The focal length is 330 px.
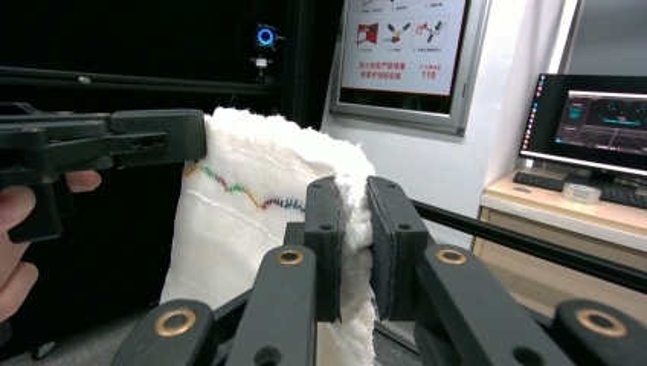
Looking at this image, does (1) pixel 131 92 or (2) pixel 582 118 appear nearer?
(1) pixel 131 92

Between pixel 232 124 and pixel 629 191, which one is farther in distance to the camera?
pixel 629 191

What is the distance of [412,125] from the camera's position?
131.1 cm

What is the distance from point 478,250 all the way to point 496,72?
0.642 metres

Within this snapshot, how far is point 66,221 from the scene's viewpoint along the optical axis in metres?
1.122

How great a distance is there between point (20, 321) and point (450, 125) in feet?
5.378

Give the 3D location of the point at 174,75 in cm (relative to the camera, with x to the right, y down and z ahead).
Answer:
(-49.8, -36.1, 111.0)

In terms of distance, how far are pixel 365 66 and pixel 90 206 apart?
1176 millimetres

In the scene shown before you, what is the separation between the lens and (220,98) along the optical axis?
125.4 centimetres

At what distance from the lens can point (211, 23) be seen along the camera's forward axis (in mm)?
1160

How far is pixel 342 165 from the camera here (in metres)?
0.111

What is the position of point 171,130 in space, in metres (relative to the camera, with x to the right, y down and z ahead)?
(-0.074, -0.026, 0.162)

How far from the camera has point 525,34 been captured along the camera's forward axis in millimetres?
1097

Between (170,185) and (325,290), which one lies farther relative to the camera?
(170,185)

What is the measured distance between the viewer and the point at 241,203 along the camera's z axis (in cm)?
16.9

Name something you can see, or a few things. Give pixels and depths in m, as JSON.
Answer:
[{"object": "towel", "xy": [252, 229], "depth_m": 0.167}]

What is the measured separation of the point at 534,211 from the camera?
3.500 ft

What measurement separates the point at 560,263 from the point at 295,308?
951 millimetres
